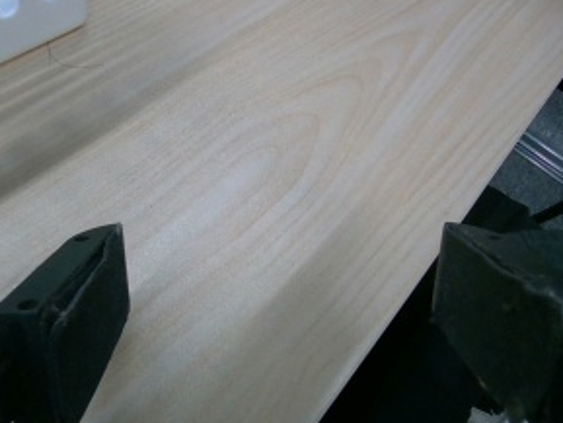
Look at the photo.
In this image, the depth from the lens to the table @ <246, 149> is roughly 0.141 meters.
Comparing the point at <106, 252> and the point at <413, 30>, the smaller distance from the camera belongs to the point at <106, 252>.
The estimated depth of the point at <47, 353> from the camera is 0.060 meters.
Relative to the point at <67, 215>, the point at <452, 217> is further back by 0.032 meters.
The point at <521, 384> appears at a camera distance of 0.071 meters.
